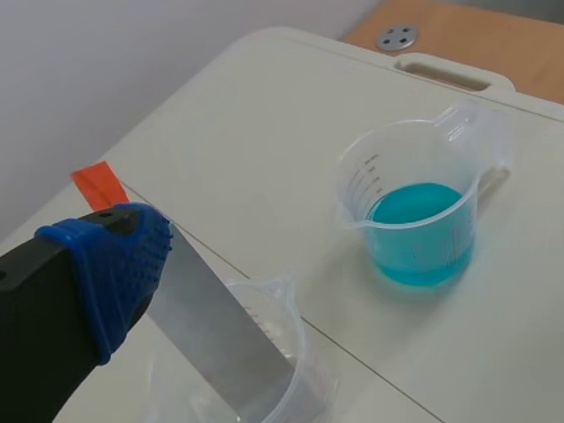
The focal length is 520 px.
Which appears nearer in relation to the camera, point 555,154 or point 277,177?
point 555,154

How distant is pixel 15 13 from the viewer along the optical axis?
0.615 m

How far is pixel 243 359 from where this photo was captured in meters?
0.299

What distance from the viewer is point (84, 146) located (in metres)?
0.732

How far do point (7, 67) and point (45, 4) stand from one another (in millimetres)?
87

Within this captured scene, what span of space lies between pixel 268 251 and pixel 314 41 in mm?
290

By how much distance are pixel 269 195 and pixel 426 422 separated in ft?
0.784

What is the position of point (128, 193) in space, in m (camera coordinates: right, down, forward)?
(-0.156, -0.019, 0.544)

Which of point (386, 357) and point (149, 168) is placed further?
point (149, 168)

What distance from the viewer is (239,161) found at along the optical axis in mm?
513

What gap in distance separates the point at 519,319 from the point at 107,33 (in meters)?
0.609

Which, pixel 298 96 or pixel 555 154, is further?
pixel 298 96

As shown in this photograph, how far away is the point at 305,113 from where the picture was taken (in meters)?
0.524

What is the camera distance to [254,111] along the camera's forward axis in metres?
0.555

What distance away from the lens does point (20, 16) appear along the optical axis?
61.9cm

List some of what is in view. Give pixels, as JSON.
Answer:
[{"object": "plate", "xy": [216, 340]}]

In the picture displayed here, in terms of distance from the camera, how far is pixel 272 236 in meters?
0.439

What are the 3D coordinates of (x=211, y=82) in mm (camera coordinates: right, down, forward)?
(-82, -152, 617)
